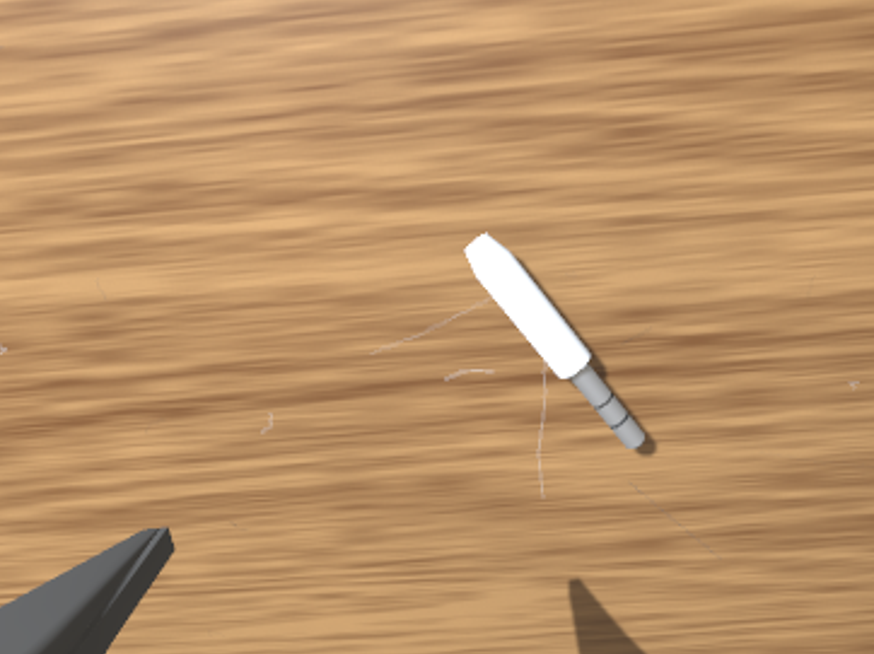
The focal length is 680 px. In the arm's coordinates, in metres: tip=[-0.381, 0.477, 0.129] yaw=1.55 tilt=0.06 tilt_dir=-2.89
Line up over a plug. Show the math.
Plug: at (546, 331)
Going straight down, the gripper lands at: (546, 328)
Gap right in the picture ~ 0.000 m
Gap up in the picture ~ -0.001 m
Picture right, in the arm's axes = (cos(yaw), sin(yaw)) = (cos(1.55), sin(1.55)) = (0.021, 1.000)
Picture up, in the arm's axes = (-sin(yaw), cos(yaw)) = (-1.000, 0.021)
Move = gap right * picture right + gap up * picture up = 0.000 * (0.021, 1.000) + (-0.001) * (-1.000, 0.021) = (0.001, 0.000) m
Goal = tip + move = (-0.381, 0.477) + (0.001, 0.000) = (-0.380, 0.477) m
Distance to move = sqrt(0.001**2 + 0.000**2) = 0.001 m
Lined up to begin with (within 0.02 m)? 0.001 < 0.02, so yes
